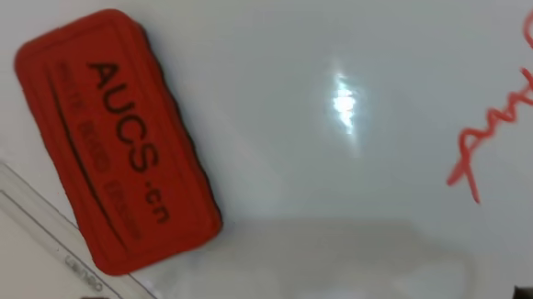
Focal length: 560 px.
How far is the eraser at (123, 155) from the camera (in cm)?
23.9
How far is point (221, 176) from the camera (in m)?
0.263
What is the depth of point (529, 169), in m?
0.267
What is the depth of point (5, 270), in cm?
26.2
